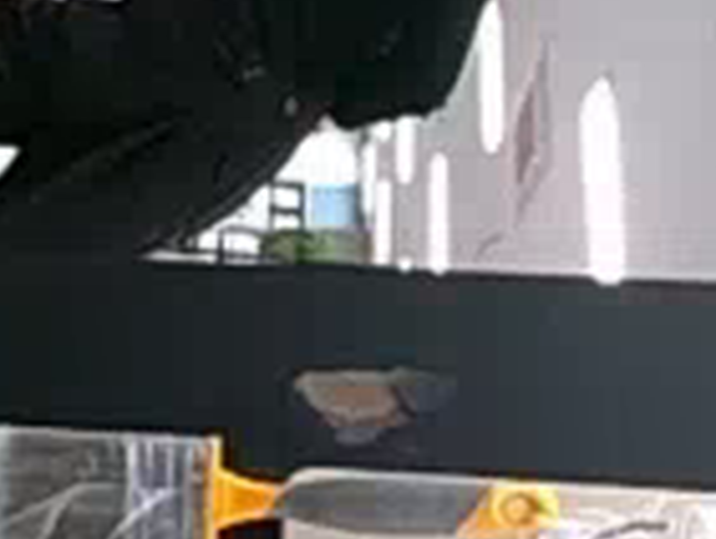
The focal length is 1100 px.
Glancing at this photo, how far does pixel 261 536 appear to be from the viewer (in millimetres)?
557

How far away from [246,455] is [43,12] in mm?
796

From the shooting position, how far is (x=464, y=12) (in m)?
1.139

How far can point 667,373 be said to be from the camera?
2.051 feet

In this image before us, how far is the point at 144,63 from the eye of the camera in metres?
1.168

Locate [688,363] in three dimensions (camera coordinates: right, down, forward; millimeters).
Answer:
(173, 52, 629)

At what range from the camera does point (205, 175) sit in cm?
118.2

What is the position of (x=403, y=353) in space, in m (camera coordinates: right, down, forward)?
(0.022, 0.046, 0.616)

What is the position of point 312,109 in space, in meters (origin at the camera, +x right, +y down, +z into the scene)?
(-0.054, -0.170, 1.200)

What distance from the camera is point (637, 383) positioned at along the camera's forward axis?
2.037 ft

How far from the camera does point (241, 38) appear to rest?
1154 millimetres

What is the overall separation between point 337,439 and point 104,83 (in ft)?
2.301

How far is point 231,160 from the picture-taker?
118.9 cm

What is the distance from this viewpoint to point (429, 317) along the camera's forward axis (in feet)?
2.060
